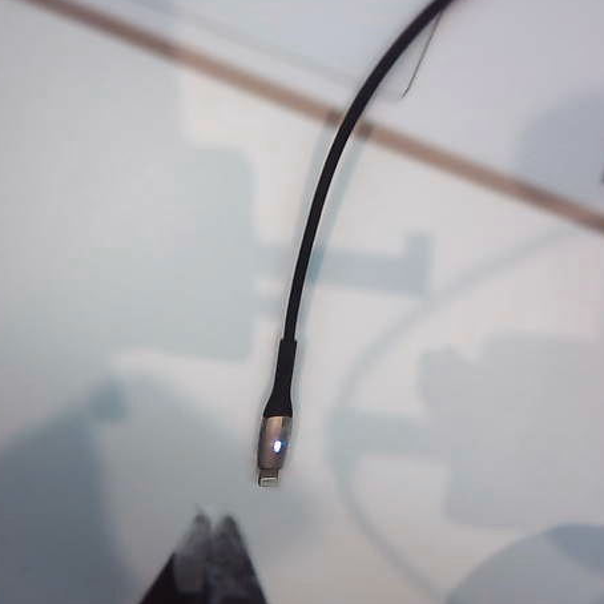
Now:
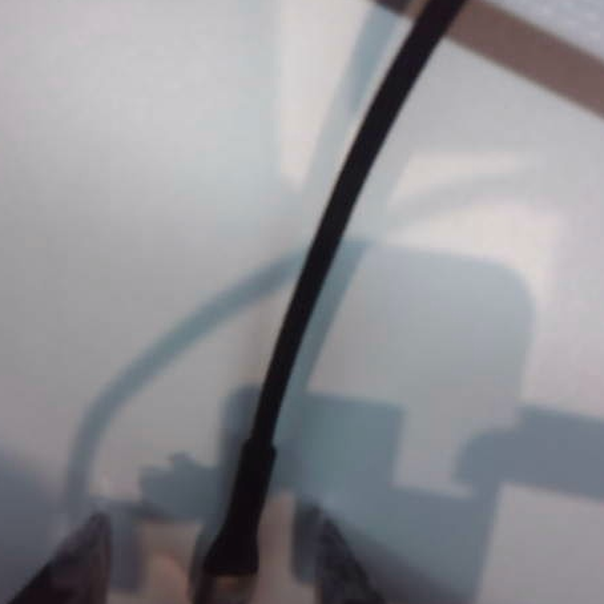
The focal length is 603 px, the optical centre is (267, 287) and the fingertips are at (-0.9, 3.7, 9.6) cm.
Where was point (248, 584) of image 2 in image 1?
[288, 421]
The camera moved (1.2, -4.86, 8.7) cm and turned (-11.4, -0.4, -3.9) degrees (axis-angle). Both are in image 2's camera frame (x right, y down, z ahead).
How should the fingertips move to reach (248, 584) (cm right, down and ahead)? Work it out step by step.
Same point in image 1: (288, 421)
Lens distortion: small
Without the rotation = (288, 421) rotated by (11.4, 0.4, 3.9) degrees = (287, 300)
Disparity in y = 300 - 584 = -284 px
Pixels from centre = 300 - 287 = 13 px
Depth = (focal length · move down - pixels from centre · move ahead) / disparity = (603 · (-4.86) - 13 · 8.7) / (-284) = (-2930.58 - 113.1) / (-284) = -3043.68 / (-284) = 10.7 cm
Right of the camera = (x - centre x) · depth / focal length = (248 - 267) · 10.7 / 603 = -0.3 cm
Down from the camera = (y - centre y) · depth / focal length = (584 - 287) · 10.7 / 603 = 5.3 cm
Offset = (right, down, depth) - fingertips = (-0.3, 5.3, 10.7) - (-0.9, 3.7, 9.6) = (0.6, 1.6, 1.1) cm
If I closed now, would that point be between the fingertips? no
